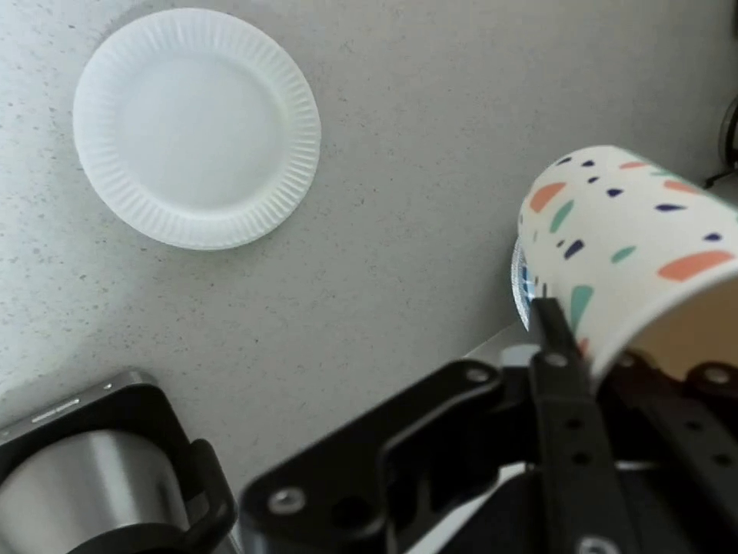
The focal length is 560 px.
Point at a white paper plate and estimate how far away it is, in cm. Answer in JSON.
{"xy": [198, 131], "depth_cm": 55.1}
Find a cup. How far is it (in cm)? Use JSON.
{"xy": [633, 215], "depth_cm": 15.2}
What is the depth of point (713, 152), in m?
1.219
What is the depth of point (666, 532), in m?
0.083
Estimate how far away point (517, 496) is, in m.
0.090
